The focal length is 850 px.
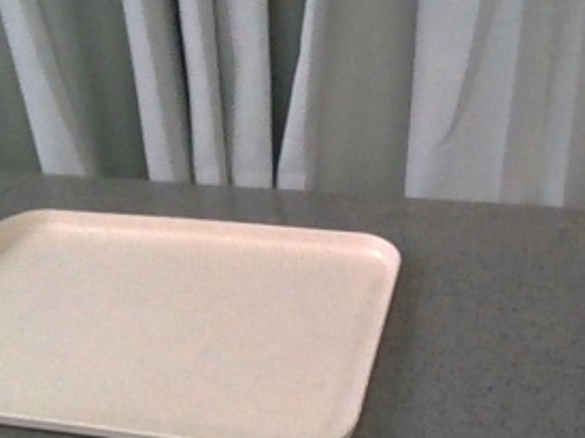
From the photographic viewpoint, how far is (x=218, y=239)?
25.06 inches

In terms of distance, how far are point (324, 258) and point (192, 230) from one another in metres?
0.105

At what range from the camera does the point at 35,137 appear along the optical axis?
2.463 feet

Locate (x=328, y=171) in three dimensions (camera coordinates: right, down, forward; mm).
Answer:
(31, -39, 706)

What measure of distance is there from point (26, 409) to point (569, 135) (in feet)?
1.367

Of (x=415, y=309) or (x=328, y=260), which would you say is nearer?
(x=415, y=309)

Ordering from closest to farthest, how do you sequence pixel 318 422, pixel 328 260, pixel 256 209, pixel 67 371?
pixel 318 422 → pixel 67 371 → pixel 328 260 → pixel 256 209

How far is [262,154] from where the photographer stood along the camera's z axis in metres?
0.705

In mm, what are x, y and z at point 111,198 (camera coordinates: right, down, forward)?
(-146, -16, 709)

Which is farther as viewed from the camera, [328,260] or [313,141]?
[313,141]

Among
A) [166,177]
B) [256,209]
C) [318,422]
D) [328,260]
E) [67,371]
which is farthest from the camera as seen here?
[166,177]

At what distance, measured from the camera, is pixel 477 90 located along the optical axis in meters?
0.617

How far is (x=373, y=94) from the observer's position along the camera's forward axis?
675 mm

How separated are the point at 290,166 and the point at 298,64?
0.087 meters

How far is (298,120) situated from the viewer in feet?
2.217

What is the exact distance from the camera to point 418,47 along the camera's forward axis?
618mm

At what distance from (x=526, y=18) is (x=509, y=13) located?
0.040ft

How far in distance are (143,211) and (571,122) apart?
0.336 m

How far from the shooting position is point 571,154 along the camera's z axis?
2.061 feet

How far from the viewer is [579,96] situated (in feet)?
1.980

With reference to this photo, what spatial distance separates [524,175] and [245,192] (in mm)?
226

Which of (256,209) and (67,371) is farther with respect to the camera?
(256,209)

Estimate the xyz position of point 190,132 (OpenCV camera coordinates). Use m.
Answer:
(-0.083, -0.071, 0.720)
